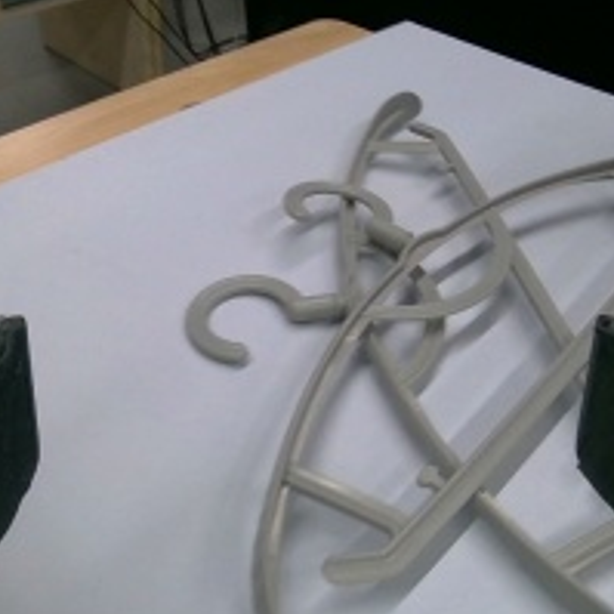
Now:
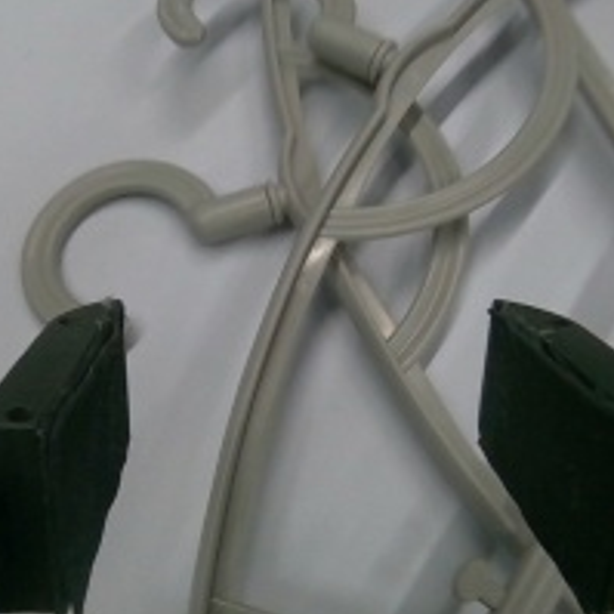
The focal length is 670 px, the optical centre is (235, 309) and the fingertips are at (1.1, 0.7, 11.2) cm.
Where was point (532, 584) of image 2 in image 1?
[460, 479]
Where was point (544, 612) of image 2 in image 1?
[465, 493]
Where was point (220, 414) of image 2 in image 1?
[291, 405]
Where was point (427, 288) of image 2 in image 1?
[419, 359]
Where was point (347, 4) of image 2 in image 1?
[388, 214]
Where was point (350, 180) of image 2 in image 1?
[380, 293]
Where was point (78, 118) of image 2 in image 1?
[225, 253]
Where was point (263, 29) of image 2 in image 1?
[339, 224]
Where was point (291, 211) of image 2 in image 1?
[346, 310]
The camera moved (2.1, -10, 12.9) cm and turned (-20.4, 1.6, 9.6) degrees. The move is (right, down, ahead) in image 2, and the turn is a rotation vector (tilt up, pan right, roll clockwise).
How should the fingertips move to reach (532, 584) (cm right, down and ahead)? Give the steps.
Match in image 1: (460, 479)
Lens distortion: small
Corrected for the turn = (460, 479) rotated by (20.4, -1.6, -9.6) degrees = (441, 200)
Shift in y = 200 - 584 = -384 px
Pixels from centre = 200 - 309 = -109 px
Depth = (focal length · move down - pixels from centre · move ahead) / shift = (670 · (-10) - (-109) · 12.9) / (-384) = (-6700 - (-1406.1)) / (-384) = -5293.9 / (-384) = 13.8 cm
Right of the camera = (x - centre x) · depth / focal length = (532 - 235) · 13.8 / 670 = 6.1 cm
Down from the camera = (y - centre y) · depth / focal length = (584 - 309) · 13.8 / 670 = 5.7 cm
From the fingertips = (right, down, depth) - fingertips = (6.1, 5.7, 13.8) - (1.1, 0.7, 11.2) = (5.0, 5.0, 2.6) cm
Would the fingertips close on that exact spot? no
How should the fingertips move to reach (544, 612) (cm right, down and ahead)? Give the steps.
Match in image 1: (465, 493)
Lens distortion: small
Corrected for the turn = (465, 493) rotated by (20.4, -1.6, -9.6) degrees = (446, 213)
Shift in y = 213 - 612 = -399 px
Pixels from centre = 213 - 309 = -96 px
Depth = (focal length · move down - pixels from centre · move ahead) / shift = (670 · (-10) - (-96) · 12.9) / (-399) = (-6700 - (-1238.4)) / (-399) = -5461.6 / (-399) = 13.7 cm
Right of the camera = (x - centre x) · depth / focal length = (544 - 235) · 13.7 / 670 = 6.3 cm
Down from the camera = (y - centre y) · depth / focal length = (612 - 309) · 13.7 / 670 = 6.2 cm
From the fingertips = (right, down, depth) - fingertips = (6.3, 6.2, 13.7) - (1.1, 0.7, 11.2) = (5.2, 5.5, 2.5) cm
Would the fingertips close on that exact spot? no
